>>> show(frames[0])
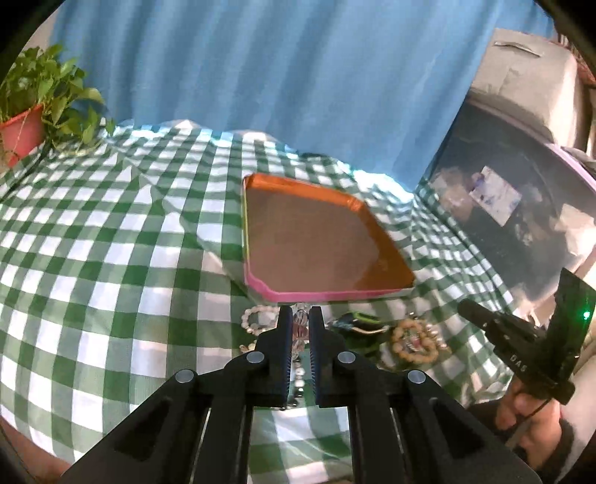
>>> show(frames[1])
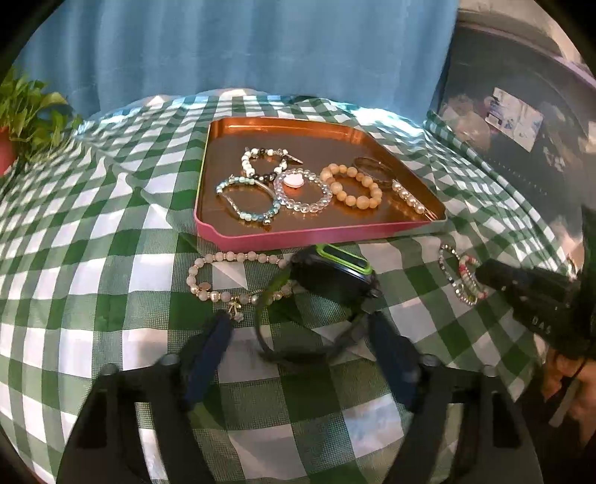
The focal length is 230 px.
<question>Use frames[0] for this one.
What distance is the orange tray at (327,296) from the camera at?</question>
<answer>Depth: 0.251m.</answer>
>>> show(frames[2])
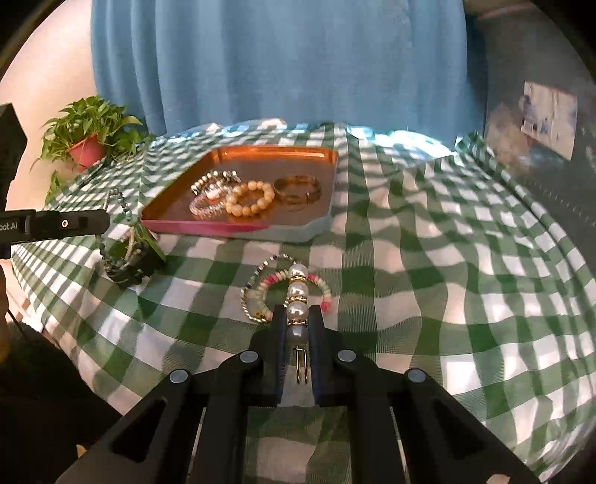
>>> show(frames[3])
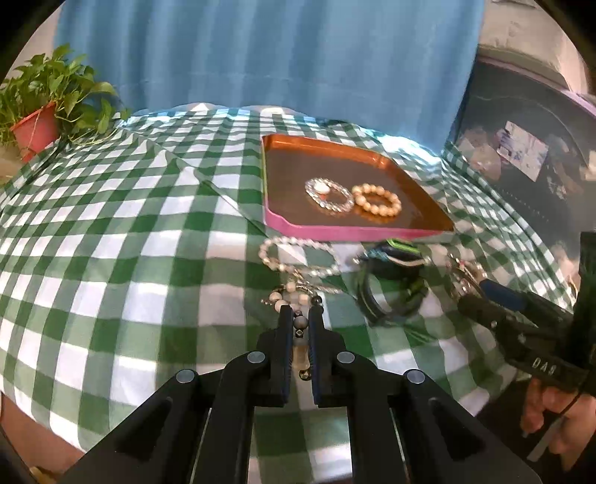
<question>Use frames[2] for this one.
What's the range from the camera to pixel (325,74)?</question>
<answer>0.404m from the camera.</answer>
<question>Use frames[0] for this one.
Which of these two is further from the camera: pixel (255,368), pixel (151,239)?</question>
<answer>Pixel (151,239), by depth.</answer>
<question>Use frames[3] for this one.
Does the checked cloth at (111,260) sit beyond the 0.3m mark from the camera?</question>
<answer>nope</answer>
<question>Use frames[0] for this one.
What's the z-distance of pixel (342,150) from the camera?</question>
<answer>Roughly 0.563m from the viewpoint.</answer>
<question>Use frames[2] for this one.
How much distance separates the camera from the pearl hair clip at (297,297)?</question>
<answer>The depth is 0.118m.</answer>
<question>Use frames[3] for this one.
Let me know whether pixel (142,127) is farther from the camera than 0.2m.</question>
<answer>yep</answer>
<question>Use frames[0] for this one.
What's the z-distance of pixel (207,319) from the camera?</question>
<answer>Pixel (207,319) sits about 0.191m away.</answer>
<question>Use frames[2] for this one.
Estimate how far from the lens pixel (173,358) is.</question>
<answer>Close to 0.134m.</answer>
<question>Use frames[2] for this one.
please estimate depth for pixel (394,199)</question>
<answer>Looks like 0.270m.</answer>
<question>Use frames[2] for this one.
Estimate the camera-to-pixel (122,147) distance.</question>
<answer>Approximately 0.553m.</answer>
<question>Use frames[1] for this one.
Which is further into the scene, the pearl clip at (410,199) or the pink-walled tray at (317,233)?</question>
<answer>The pearl clip, it's more distant.</answer>
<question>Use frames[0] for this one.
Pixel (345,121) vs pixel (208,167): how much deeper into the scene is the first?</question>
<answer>0.118m farther.</answer>
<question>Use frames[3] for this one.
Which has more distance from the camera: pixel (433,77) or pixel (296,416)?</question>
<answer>Looks like pixel (433,77).</answer>
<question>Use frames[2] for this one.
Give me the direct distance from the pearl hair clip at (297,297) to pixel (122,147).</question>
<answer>Approximately 0.834m.</answer>
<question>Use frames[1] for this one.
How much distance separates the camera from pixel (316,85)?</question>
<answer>Approximately 0.419m.</answer>
